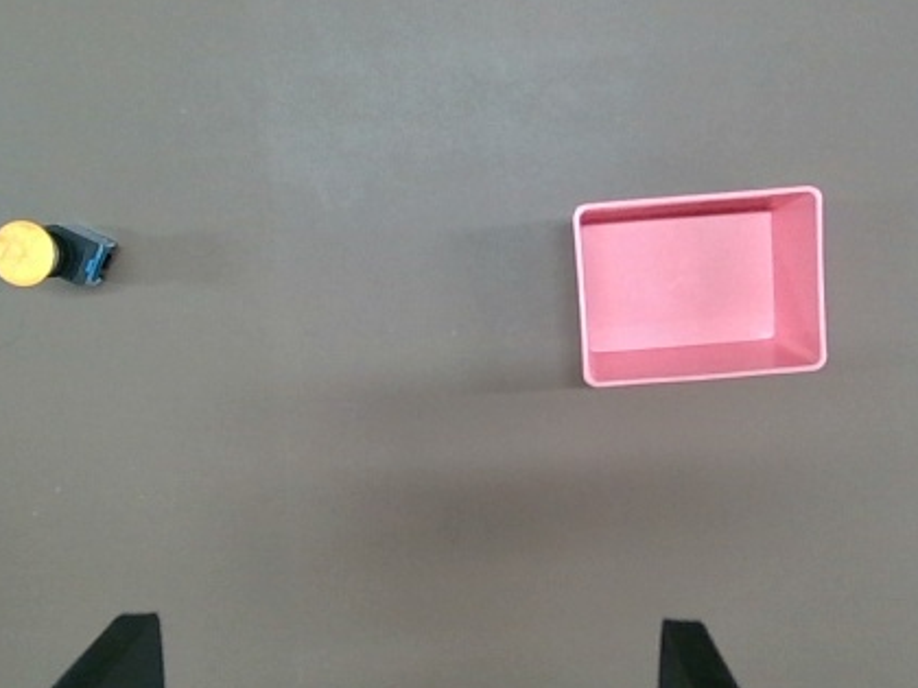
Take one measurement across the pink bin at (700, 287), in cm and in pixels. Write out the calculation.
Actual size ~ 15.1 cm
Opposite edges: (581, 294), (823, 278)
Size in pixels = sqrt((823 - 581)**2 + (294 - 278)**2) = 243 px
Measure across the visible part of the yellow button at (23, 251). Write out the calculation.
Actual size ~ 3.8 cm
Opposite edges: (0, 275), (45, 230)
Size in pixels = sqrt((45 - 0)**2 + (275 - 230)**2) = 64 px
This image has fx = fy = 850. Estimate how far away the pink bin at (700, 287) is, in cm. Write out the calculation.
Distance from the camera = focal length * actual size / size in pixels = 850 * 15.1 / 243 = 52.8 cm
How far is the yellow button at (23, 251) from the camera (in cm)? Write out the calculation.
Distance from the camera = focal length * actual size / size in pixels = 850 * 3.8 / 64 = 50.5 cm
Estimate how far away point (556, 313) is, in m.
0.571
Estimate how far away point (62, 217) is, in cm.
57.3
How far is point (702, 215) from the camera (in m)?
0.558
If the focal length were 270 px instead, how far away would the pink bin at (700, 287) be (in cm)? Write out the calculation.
Distance from the camera = focal length * actual size / size in pixels = 270 * 15.1 / 243 = 16.8 cm
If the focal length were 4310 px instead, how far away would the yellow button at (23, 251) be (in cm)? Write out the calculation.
Distance from the camera = focal length * actual size / size in pixels = 4310 * 3.8 / 64 = 255.9 cm
